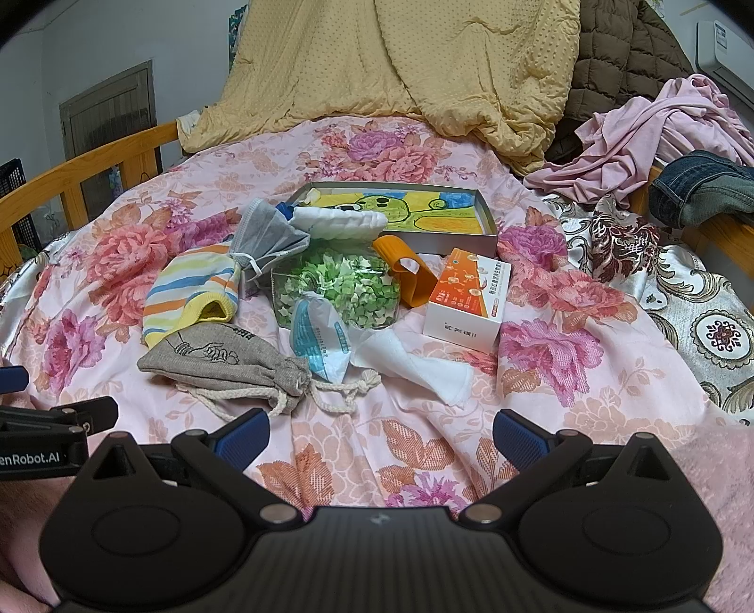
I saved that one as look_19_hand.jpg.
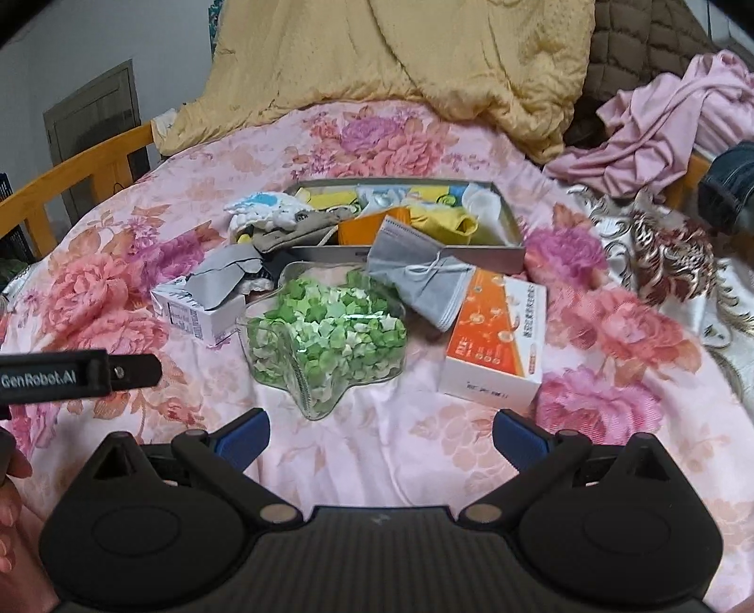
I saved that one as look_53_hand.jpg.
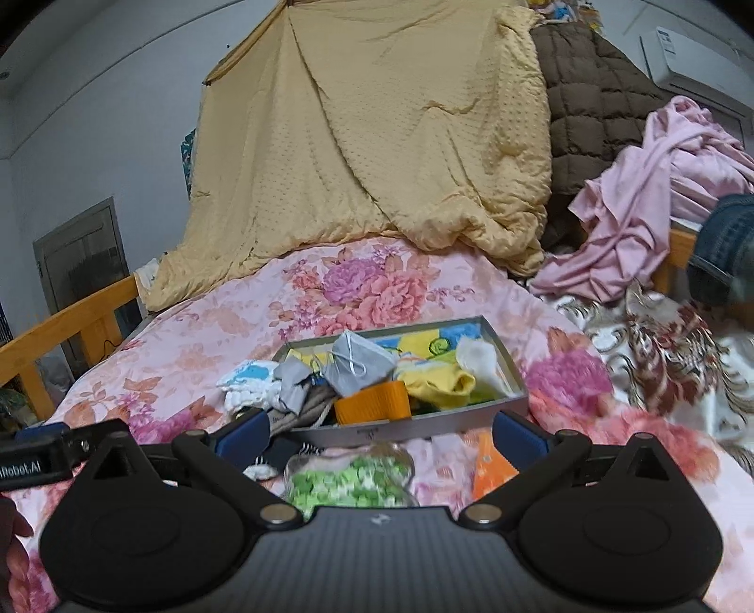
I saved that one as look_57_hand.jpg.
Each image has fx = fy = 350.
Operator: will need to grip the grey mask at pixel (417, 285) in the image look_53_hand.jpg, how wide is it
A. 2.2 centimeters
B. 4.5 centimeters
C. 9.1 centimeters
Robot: C.
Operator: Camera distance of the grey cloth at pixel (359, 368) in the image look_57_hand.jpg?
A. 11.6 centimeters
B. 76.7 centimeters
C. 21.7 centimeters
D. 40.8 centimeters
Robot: D.
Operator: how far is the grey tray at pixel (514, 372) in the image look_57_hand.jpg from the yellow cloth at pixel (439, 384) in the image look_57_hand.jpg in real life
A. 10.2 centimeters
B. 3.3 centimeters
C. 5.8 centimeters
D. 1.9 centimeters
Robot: A.
